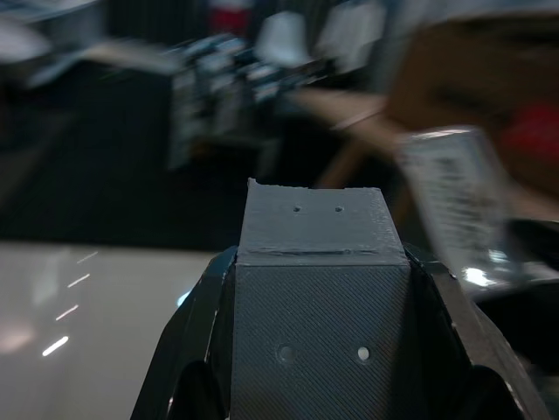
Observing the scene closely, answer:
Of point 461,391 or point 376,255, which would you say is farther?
point 376,255

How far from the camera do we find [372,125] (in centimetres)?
76.8

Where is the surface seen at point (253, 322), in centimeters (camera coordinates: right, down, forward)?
(-0.7, 2.6, 8.2)

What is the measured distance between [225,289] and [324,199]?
0.157ft

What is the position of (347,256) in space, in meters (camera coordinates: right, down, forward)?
(0.016, 0.012, 0.090)

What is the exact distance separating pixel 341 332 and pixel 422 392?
0.022 metres

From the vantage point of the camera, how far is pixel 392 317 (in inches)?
3.27

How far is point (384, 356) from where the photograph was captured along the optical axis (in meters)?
0.081

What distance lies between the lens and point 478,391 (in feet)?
0.207

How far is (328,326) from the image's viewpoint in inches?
3.25

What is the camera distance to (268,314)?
83mm

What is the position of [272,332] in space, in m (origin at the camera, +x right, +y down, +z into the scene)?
(-0.003, 0.028, 0.082)

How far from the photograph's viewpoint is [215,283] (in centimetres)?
8.2

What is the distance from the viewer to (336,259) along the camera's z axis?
8.9cm

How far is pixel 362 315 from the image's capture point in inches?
3.28

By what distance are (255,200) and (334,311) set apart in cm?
4.9

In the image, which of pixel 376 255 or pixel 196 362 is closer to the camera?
pixel 196 362

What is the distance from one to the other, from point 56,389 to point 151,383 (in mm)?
920

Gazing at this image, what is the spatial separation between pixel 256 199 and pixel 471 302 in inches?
2.86
